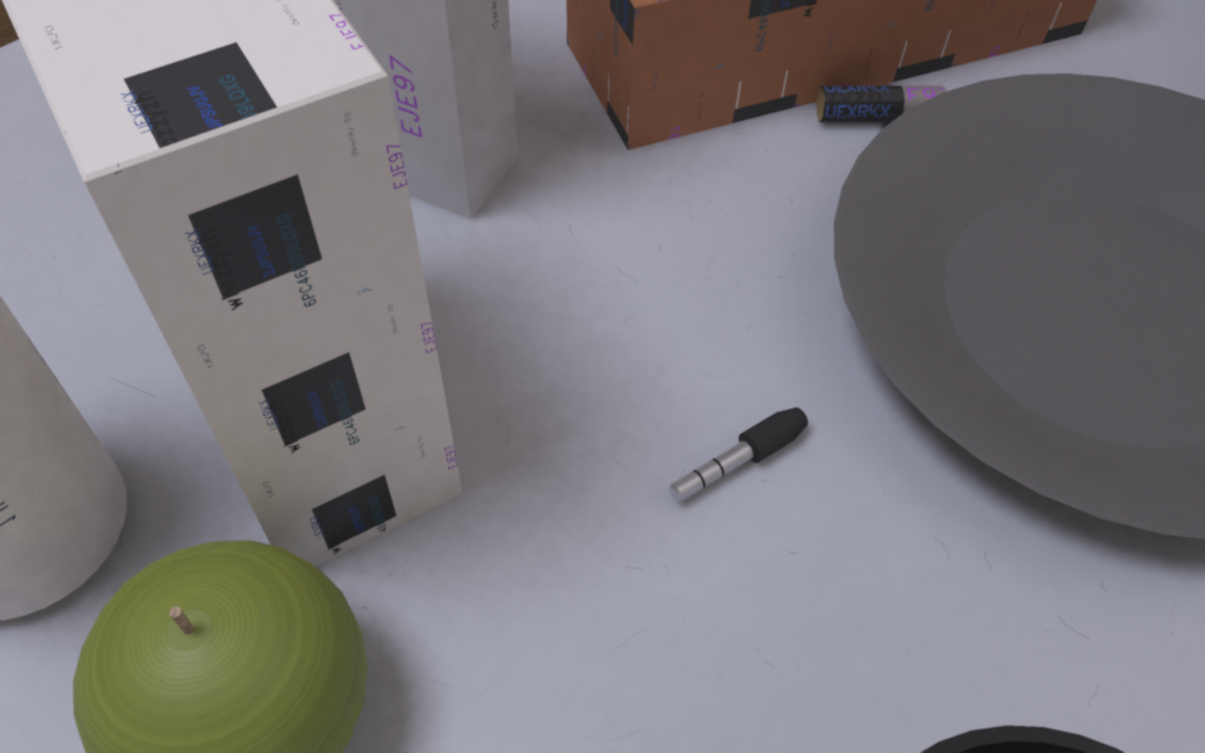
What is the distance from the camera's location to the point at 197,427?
0.352 m

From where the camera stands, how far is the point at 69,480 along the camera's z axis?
0.292 m

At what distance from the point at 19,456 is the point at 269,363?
7.6 centimetres

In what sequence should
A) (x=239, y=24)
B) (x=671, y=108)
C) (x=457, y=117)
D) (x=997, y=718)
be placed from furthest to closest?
(x=671, y=108)
(x=457, y=117)
(x=997, y=718)
(x=239, y=24)

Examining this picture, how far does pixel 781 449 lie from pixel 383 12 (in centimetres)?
19.0

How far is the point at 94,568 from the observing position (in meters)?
0.315

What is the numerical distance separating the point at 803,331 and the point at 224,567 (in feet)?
0.691

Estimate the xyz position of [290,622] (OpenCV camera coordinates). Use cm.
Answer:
(-7.3, 5.8, 25.3)

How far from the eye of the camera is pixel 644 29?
0.385 metres

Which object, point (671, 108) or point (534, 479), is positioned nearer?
point (534, 479)

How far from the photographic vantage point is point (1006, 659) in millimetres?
312

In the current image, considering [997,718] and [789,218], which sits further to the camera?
[789,218]

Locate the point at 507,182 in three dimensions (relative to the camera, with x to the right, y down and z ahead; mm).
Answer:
(-37, -75, 420)

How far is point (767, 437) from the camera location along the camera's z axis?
13.46 inches

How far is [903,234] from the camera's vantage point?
39.2 cm

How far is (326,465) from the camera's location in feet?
0.948

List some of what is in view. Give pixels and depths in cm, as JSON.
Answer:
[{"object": "battery", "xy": [870, 102], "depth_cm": 43.2}]

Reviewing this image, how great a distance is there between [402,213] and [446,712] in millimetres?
144
